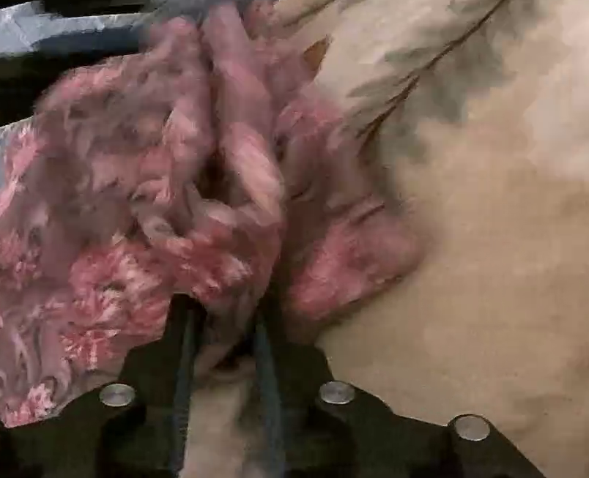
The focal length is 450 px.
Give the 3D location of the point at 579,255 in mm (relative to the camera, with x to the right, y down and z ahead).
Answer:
(76, 7, 102)

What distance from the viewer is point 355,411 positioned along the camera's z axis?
0.083 metres

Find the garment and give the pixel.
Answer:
[151,202]

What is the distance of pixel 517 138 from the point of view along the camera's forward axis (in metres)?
0.134

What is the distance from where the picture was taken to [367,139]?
168 mm

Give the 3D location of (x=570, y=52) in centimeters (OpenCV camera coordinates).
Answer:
(10.7, -6.3, 13.5)

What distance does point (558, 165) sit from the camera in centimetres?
12.0

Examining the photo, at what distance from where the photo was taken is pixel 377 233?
0.135m

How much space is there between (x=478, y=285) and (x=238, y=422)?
0.082m

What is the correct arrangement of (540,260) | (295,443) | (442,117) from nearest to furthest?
1. (295,443)
2. (540,260)
3. (442,117)

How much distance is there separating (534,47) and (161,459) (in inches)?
7.04

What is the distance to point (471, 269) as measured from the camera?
0.122m

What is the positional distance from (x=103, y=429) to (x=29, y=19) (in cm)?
40.2

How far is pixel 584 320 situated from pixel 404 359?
51 millimetres

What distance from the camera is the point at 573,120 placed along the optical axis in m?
0.124

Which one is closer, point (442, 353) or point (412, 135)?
point (442, 353)

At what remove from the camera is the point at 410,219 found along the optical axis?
0.468ft

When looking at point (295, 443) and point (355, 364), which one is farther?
point (355, 364)
